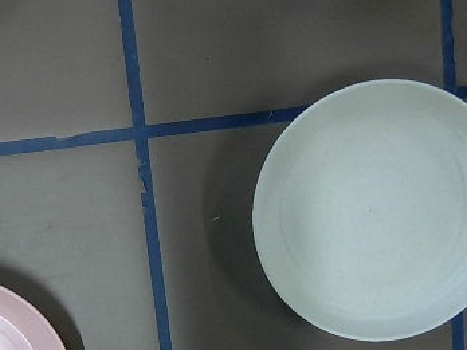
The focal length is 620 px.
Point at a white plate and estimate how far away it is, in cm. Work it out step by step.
Location: (384, 205)
Endpoints: (383, 81), (383, 339)
Apparent size = 339 - 81 = 258 px
True size: about 20.2 cm
Depth = focal length * true size / apparent size = 620 * 20.2 / 258 = 48.5 cm
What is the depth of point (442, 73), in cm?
48.3
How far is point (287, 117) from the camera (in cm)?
48.5
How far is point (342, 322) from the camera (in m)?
0.50
